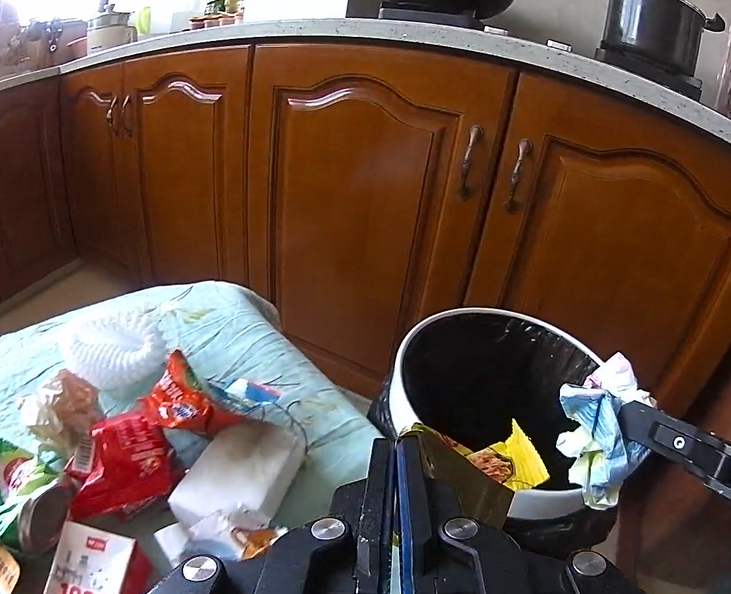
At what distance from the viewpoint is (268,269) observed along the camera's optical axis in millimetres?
841

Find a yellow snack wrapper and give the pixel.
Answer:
(493,463)

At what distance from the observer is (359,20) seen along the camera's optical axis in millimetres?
511

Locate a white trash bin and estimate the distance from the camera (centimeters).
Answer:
(413, 342), 32.3 centimeters

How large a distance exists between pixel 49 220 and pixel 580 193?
152.4 centimetres

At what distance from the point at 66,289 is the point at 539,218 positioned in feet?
4.748

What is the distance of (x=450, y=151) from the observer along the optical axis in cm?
56.6

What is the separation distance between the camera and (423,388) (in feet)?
1.153

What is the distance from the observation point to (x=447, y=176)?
583mm

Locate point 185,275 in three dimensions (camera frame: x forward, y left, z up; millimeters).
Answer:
(996, 463, 63)

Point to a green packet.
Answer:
[1, 485]

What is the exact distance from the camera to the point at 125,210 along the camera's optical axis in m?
1.011

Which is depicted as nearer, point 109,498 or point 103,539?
point 103,539

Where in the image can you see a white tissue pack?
(241, 472)

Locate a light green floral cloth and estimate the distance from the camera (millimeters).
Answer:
(248, 318), 364 millimeters

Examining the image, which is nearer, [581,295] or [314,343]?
[581,295]

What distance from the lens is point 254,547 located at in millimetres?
148

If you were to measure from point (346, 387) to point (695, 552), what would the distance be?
32.68 inches

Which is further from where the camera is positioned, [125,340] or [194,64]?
[194,64]

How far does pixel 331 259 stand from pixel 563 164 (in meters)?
0.432

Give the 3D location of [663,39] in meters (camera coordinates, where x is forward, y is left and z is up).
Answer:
(0.484, -0.513, 0.485)

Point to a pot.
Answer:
(650,24)

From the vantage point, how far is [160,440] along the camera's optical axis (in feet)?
0.660
